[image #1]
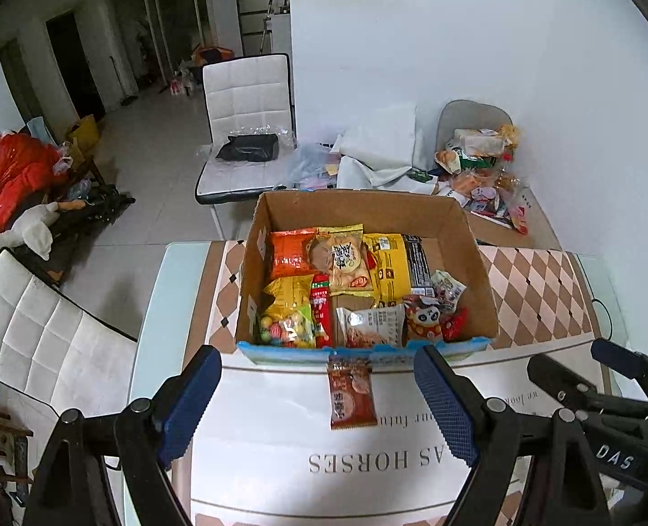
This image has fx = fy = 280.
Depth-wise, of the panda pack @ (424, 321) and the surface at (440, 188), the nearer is the panda pack @ (424, 321).
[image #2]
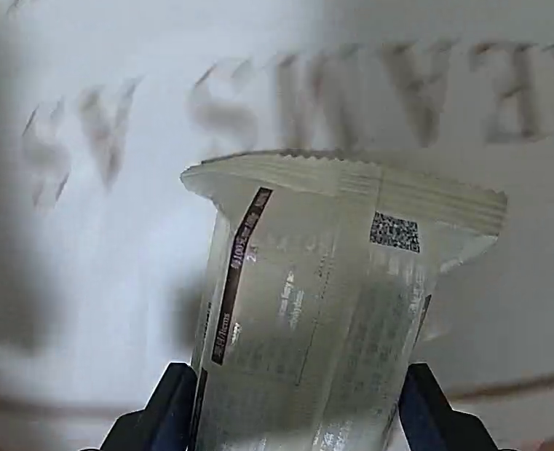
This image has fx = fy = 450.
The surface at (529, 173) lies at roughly 112 millimetres from the camera.
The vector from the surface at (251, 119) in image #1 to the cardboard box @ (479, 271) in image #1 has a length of 1154 millimetres.
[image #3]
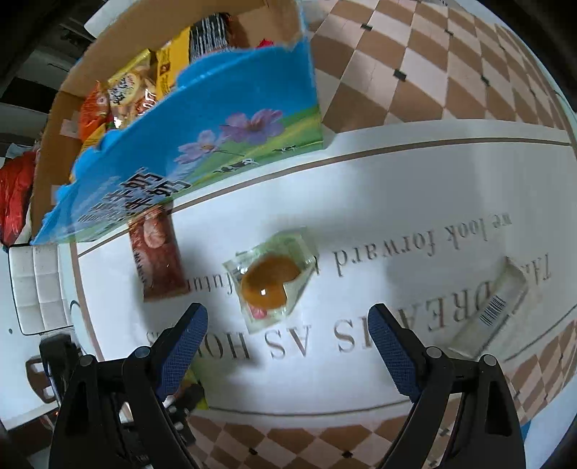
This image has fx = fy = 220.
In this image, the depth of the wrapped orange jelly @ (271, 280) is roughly 147 millimetres.
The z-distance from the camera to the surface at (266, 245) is 169 millimetres.
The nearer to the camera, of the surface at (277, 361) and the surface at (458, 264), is the surface at (458, 264).
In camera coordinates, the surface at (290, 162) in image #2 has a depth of 107 millimetres.
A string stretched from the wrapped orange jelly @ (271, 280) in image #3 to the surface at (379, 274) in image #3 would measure 78 millimetres.
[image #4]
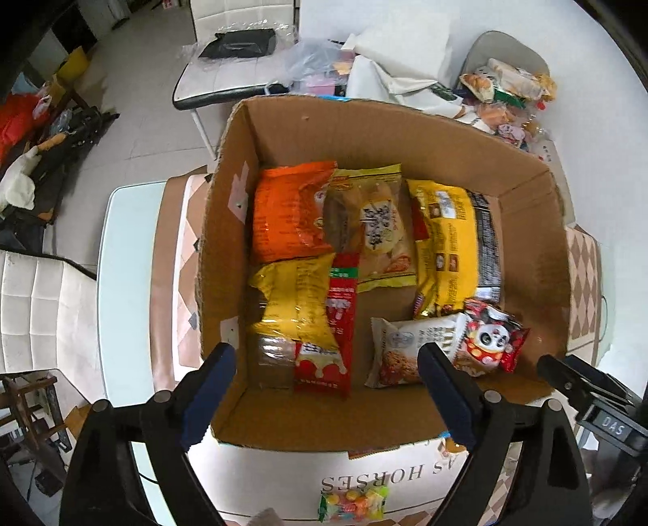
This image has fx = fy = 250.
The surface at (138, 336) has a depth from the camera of 225 millimetres.
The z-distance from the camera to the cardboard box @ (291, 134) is 190 millimetres.
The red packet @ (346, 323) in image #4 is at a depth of 215 millimetres.
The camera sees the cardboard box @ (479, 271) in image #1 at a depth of 359 millimetres.
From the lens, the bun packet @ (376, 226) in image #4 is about 211 millimetres away.
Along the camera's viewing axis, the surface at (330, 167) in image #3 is 157 millimetres out.
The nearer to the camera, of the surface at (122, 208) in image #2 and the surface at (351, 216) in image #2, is the surface at (351, 216) in image #2.
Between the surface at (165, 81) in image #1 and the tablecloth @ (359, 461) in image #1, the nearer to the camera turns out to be the tablecloth @ (359, 461) in image #1.
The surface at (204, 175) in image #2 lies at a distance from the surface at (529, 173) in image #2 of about 89 millimetres.
